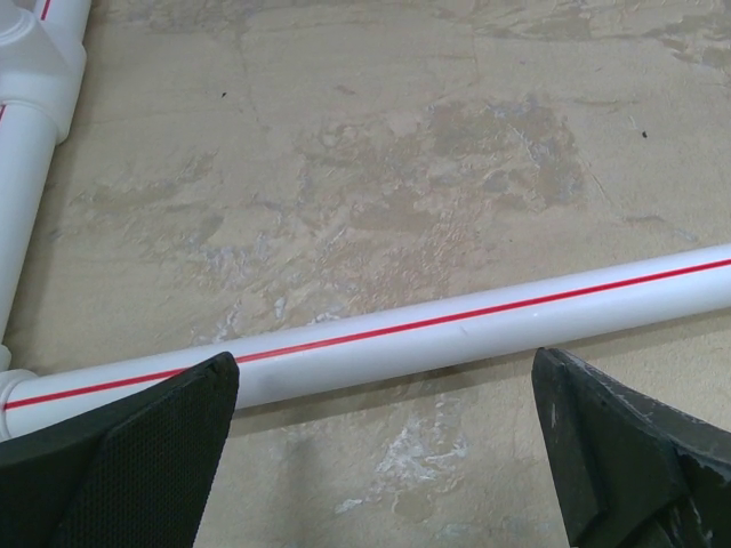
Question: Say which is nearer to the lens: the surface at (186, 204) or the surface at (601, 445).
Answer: The surface at (601, 445)

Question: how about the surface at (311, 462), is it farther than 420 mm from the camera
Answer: No

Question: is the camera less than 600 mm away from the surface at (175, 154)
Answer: Yes

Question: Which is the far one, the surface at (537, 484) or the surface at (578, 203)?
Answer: The surface at (578, 203)

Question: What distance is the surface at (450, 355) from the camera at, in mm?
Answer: 172 mm

